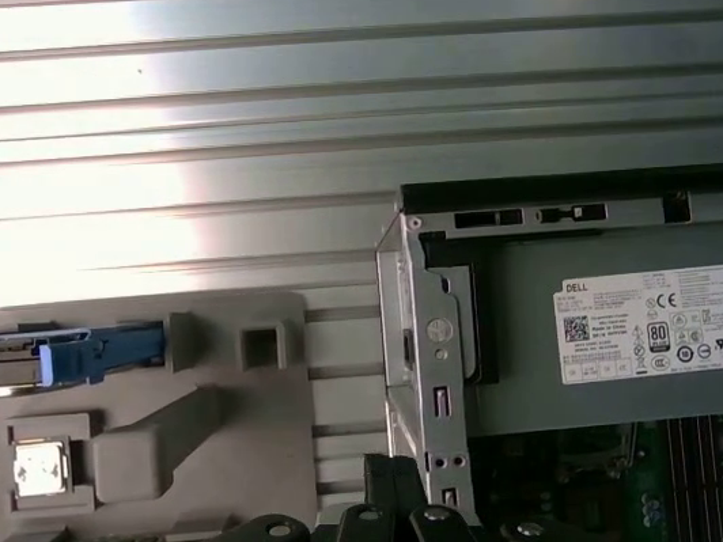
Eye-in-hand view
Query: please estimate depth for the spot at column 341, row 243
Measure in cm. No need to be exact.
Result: Approximately 38 cm.
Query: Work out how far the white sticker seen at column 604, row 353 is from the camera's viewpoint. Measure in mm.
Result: 218 mm or so.
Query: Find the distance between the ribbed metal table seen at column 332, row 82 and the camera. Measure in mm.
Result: Looks like 382 mm.
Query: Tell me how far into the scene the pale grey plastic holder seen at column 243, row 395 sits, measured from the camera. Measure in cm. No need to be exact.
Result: Roughly 36 cm.
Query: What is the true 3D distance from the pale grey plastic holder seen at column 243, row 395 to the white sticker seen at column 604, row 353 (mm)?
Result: Around 235 mm, point to point.
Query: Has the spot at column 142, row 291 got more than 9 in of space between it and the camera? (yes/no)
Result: Yes
